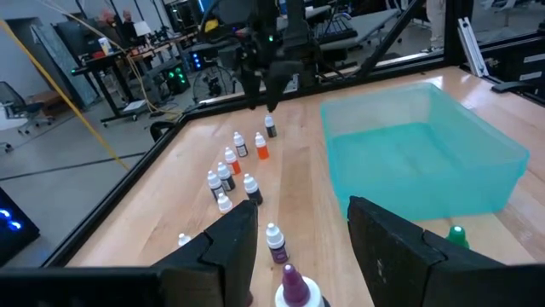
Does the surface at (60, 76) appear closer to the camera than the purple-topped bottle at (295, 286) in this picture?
No.

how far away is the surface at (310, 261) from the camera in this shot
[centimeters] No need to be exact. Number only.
29

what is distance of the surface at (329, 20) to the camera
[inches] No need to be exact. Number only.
44

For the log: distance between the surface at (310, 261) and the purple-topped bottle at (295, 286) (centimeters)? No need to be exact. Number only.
15

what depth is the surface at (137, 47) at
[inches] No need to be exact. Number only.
157

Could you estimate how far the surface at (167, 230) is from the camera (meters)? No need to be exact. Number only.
0.39

